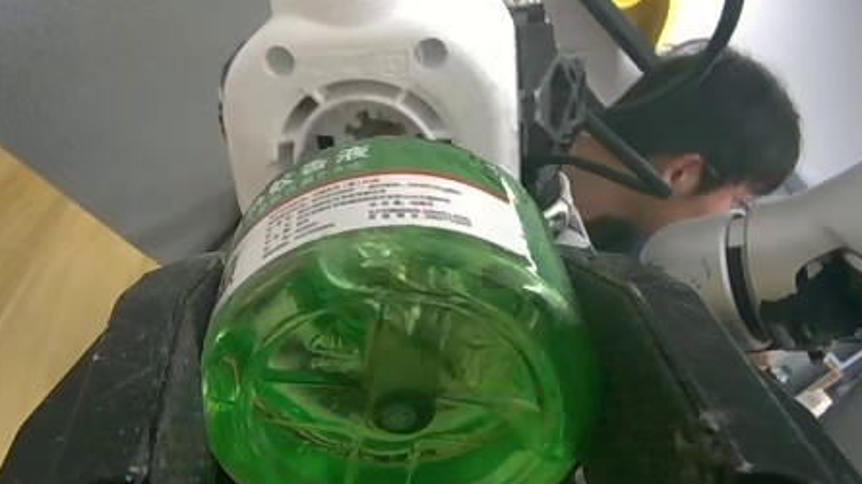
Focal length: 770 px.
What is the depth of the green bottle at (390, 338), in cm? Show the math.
Physical span: about 4.0 cm
Edges: (206, 338), (587, 338)
Span in the image = 587 - 206 = 381 px
Distance = focal length * physical span / span in the image = 770 * 4.0 / 381 = 8.1 cm
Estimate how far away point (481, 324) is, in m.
0.08
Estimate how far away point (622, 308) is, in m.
0.08
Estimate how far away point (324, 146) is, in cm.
14.2
